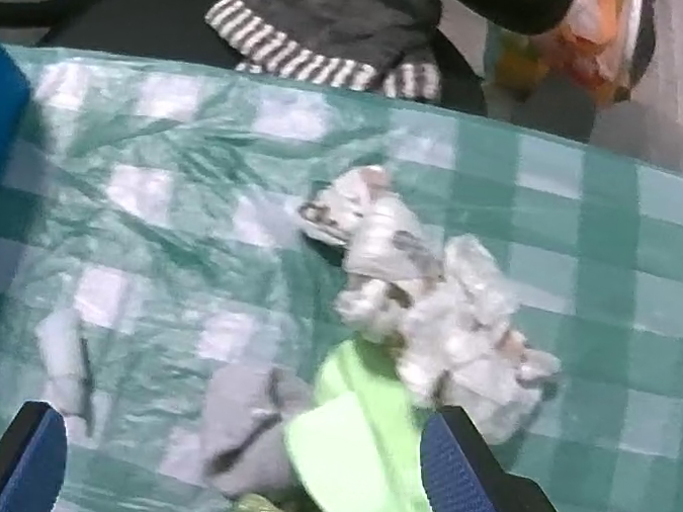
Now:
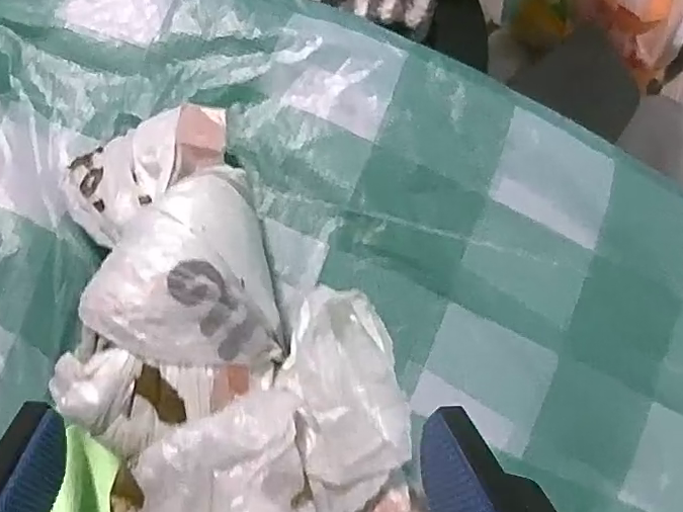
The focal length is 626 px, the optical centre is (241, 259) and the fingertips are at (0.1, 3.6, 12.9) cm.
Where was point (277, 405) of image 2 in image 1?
[452, 288]
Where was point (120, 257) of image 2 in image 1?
[364, 238]
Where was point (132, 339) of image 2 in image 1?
[381, 272]
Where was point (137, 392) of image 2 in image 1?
[388, 297]
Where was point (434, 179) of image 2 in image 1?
[489, 182]
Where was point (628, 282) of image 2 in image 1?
[605, 213]
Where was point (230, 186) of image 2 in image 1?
[398, 199]
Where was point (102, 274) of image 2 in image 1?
[354, 249]
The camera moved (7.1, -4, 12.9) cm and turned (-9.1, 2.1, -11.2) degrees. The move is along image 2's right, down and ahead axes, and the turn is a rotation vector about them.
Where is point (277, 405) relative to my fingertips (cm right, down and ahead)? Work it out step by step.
Match in image 1: (452, 288)
Lens distortion: small
With the camera's turn undone = (452, 288) rotated by (9.1, -2.1, 11.2) degrees = (427, 227)
Disparity in y = 227 − 405 = -178 px
Pixels from centre = 227 − 259 = -32 px
Depth = (focal length × move down − pixels from centre × move ahead) / disparity = (626 × (-4) − (-32) × 12.9) / (-178) = (-2504 − (-412.8)) / (-178) = -2091.2 / (-178) = 11.7 cm
Right of the camera = (x − centre x) × depth / focal length = (277 − 241) × 11.7 / 626 = 0.7 cm
Down from the camera = (y − centre y) × depth / focal length = (405 − 259) × 11.7 / 626 = 2.7 cm
From the fingertips = (right, down, depth) − fingertips = (0.7, 2.7, 11.7) − (0.1, 3.6, 12.9) = (0.6, -0.9, -1.2) cm
Between the fingers? maybe
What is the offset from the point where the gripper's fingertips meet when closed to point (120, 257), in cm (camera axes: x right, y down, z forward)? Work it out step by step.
Match in image 1: (364, 238)
Lens distortion: small
With the camera's turn undone = (364, 238) rotated by (9.1, -2.1, 11.2) degrees = (354, 161)
Disparity in x = 354 − 120 = 234 px
Pixels from centre = 354 − 241 = 113 px
Depth = (focal length × move right − pixels from centre × move ahead) / disparity = (626 × 7.1 − 113 × 12.9) / 234 = (4444.6 − 1457.7) / 234 = 2986.9 / 234 = 12.8 cm
Right of the camera = (x − centre x) × depth / focal length = (120 − 241) × 12.8 / 626 = -2.5 cm
Down from the camera = (y − centre y) × depth / focal length = (257 − 259) × 12.8 / 626 = 0.0 cm
From the fingertips = (right, down, depth) − fingertips = (-2.5, 0.0, 12.8) − (0.1, 3.6, 12.9) = (-2.6, -3.6, -0.1) cm
Between the fingers? no
